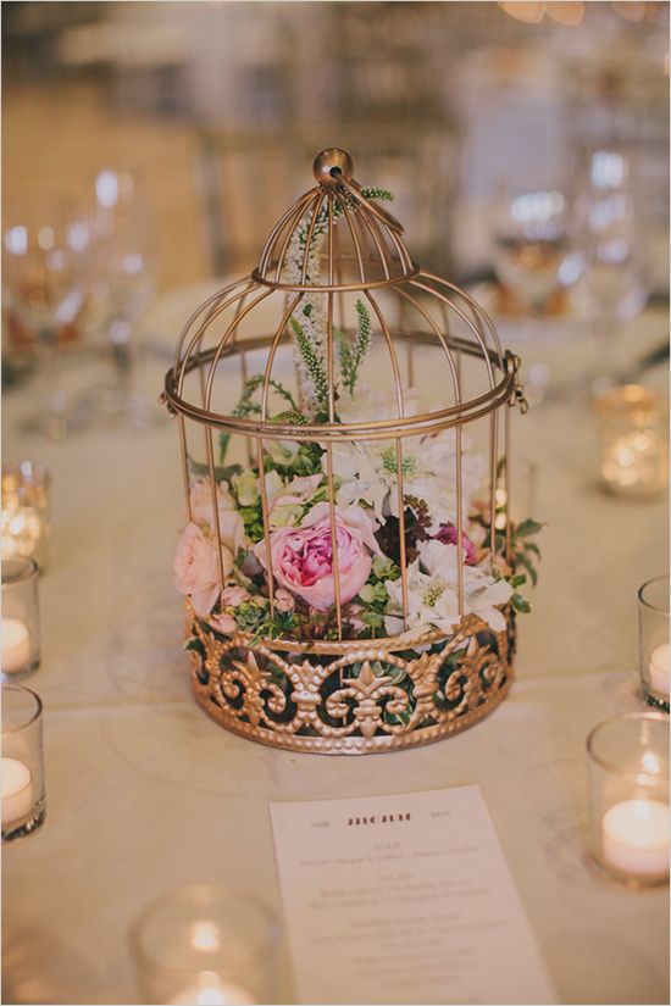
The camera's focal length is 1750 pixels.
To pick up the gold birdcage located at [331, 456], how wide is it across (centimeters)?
16.0
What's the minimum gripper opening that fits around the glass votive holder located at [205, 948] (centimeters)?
5.8
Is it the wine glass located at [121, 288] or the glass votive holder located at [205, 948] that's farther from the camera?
wine glass
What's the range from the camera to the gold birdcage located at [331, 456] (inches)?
33.3
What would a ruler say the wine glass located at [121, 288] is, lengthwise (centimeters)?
19.4
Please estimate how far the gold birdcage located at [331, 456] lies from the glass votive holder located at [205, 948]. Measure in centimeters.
25.3
